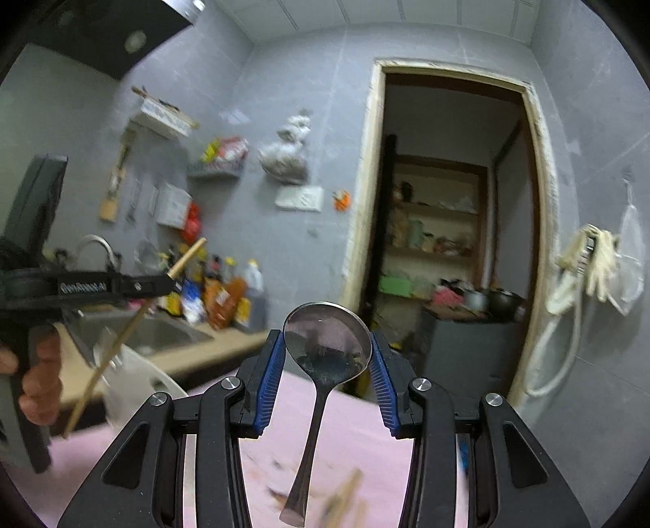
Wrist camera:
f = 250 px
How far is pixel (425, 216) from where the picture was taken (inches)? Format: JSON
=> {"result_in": 78.5}
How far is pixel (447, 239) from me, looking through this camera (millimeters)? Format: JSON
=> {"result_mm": 1911}
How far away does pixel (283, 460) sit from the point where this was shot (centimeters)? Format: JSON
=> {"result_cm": 27.0}
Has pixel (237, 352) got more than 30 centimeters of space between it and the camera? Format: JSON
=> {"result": true}
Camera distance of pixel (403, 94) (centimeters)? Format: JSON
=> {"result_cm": 131.9}
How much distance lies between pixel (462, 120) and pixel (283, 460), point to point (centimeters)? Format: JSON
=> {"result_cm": 204.3}
